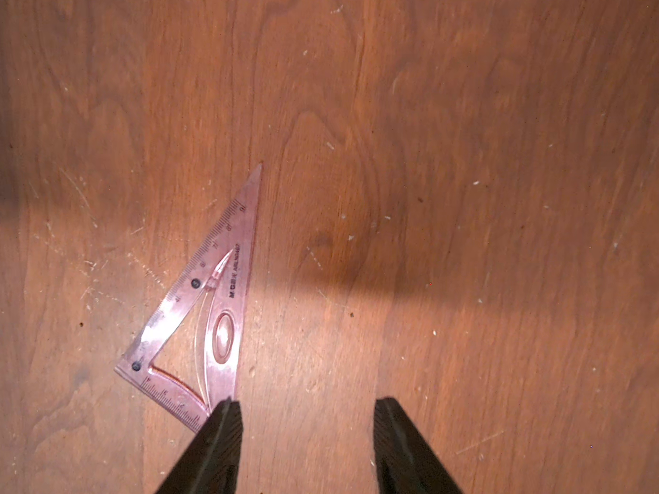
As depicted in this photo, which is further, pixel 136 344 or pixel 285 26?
pixel 136 344

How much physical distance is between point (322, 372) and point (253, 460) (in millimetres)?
56

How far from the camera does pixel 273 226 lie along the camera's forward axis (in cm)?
13.9

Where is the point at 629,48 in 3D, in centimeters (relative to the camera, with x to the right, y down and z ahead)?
(11.5, -7.1, 12.8)

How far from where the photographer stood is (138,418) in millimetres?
156

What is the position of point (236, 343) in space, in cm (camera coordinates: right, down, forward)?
(-4.3, 4.2, 14.8)

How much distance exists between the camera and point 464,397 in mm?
154

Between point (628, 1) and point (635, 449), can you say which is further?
point (635, 449)

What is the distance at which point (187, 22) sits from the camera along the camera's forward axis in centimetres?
12.3

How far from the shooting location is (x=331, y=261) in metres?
0.142

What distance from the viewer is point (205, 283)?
0.467ft

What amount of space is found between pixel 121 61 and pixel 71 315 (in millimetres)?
108

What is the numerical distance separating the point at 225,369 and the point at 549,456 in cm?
15.8

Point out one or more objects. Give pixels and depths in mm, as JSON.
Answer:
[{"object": "tabletop", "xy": [511, 203], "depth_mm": 138}]

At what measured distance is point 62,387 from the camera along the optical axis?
5.98 inches

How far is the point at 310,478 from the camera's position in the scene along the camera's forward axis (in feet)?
0.533

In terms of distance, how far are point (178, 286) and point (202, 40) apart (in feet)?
0.320
